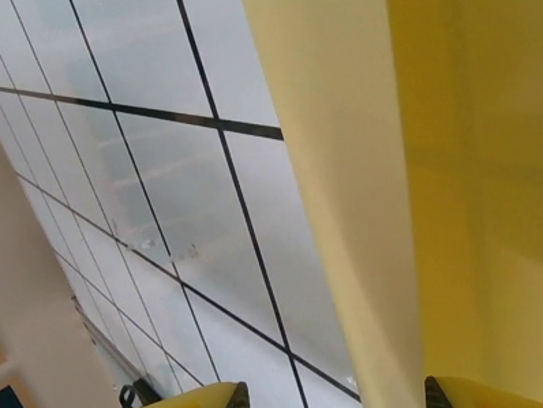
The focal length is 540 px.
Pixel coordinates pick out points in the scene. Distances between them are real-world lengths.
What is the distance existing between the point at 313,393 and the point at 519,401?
0.159m

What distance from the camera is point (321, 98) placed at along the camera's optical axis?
0.434ft

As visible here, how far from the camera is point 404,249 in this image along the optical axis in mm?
132

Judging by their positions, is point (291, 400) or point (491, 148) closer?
point (491, 148)

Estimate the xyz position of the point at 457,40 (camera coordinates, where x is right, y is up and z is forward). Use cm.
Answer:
(3.3, 2.9, 9.4)

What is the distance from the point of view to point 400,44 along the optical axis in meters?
0.105

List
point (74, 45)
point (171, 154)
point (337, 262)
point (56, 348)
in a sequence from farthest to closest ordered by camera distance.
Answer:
point (56, 348) → point (74, 45) → point (171, 154) → point (337, 262)

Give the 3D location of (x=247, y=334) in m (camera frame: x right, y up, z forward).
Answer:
(-0.011, -0.061, 0.255)

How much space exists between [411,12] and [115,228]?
1.006 ft

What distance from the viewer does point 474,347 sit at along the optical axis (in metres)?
0.126

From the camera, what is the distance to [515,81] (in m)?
0.088

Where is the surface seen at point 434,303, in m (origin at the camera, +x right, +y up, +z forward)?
(0.041, -0.025, 0.131)

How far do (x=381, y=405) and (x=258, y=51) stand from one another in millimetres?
120

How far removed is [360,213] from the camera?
0.140 metres

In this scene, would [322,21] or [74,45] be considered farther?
[74,45]

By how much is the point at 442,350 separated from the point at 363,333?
34mm

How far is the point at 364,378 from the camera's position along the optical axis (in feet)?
0.587

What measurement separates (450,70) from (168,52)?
119 millimetres

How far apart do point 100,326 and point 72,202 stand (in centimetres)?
25.2

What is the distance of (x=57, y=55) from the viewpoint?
11.69 inches

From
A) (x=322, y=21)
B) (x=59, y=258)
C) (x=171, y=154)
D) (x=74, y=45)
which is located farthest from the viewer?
(x=59, y=258)

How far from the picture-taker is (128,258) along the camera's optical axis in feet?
1.244
